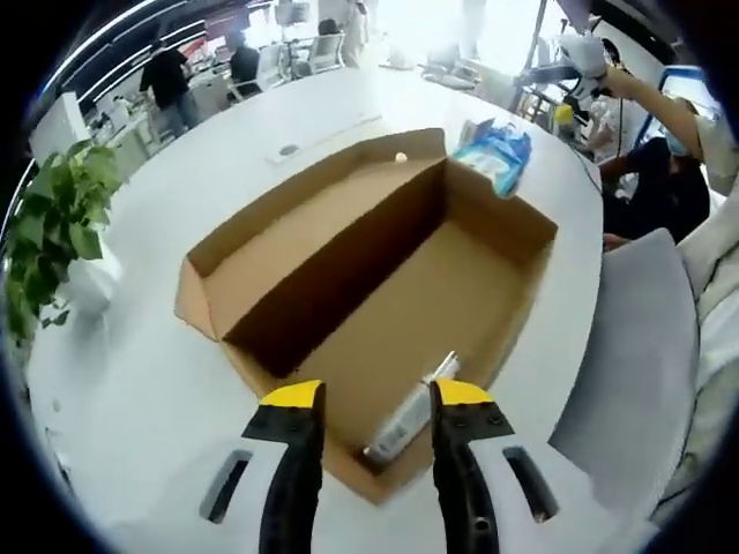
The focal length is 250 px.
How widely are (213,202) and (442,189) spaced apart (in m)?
0.374

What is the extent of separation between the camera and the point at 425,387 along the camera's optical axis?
18.6 cm

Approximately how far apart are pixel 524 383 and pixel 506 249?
16.3 cm

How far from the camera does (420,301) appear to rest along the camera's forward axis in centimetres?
25.5

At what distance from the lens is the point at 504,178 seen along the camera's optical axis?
1.080ft

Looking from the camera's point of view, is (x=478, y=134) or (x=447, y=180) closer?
(x=447, y=180)

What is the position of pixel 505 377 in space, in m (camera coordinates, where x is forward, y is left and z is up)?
(0.213, -0.132, -0.108)

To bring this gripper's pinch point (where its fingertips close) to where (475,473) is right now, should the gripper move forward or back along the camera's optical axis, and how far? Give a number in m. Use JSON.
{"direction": "back", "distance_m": 0.078}

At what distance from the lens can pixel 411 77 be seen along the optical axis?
2.452 ft

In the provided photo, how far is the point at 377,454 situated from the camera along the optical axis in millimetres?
153

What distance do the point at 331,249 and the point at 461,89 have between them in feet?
9.083

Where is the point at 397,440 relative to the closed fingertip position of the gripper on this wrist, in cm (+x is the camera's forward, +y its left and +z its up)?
(3.6, -1.8, -8.0)

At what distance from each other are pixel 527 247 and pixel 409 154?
0.190m

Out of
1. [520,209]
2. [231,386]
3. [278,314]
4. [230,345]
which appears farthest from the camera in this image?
[520,209]

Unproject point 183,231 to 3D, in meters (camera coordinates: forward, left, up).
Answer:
(0.310, 0.330, 0.073)

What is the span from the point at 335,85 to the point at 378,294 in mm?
816

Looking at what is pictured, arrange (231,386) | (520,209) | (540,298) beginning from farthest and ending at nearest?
(540,298) → (520,209) → (231,386)

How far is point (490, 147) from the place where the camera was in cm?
37.1

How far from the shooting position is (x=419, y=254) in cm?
28.7

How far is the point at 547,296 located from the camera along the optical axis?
0.262 meters

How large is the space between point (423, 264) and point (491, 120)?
15.83 inches

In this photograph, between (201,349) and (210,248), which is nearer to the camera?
(201,349)

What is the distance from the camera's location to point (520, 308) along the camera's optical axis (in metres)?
0.182

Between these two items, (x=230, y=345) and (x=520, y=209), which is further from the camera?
(x=520, y=209)

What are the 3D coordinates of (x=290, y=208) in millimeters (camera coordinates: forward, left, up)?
(304, 118, 89)

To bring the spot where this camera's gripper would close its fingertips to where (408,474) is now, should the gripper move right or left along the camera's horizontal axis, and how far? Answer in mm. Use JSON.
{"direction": "right", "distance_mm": 21}

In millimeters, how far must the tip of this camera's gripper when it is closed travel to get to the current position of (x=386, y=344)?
108
